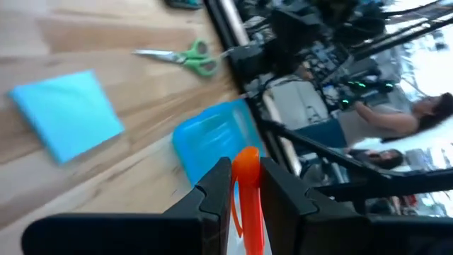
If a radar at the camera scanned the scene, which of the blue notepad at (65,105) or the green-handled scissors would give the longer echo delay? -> The green-handled scissors
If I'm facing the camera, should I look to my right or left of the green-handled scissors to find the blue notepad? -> Right
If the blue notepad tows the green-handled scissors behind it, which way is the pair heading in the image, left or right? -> Left
